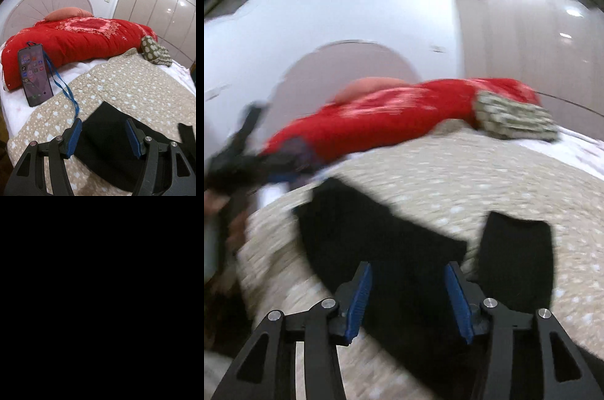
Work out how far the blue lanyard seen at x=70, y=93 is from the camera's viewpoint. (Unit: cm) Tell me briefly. Roughly 23.1cm from the viewpoint.
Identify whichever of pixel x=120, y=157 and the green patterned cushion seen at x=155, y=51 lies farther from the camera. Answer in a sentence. That would be the green patterned cushion seen at x=155, y=51.
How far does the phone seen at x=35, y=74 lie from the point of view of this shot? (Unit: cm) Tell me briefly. 19.3cm, roughly.
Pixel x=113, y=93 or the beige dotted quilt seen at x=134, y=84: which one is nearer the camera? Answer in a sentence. That would be pixel x=113, y=93.
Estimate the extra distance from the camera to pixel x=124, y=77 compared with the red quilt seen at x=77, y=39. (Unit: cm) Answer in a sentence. It's 7.5cm deeper.
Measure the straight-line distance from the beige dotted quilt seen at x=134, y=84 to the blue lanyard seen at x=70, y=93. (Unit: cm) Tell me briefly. Somewhere around 23.3cm.
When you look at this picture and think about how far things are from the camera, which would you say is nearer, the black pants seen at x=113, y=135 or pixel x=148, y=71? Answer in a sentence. That would be the black pants seen at x=113, y=135.
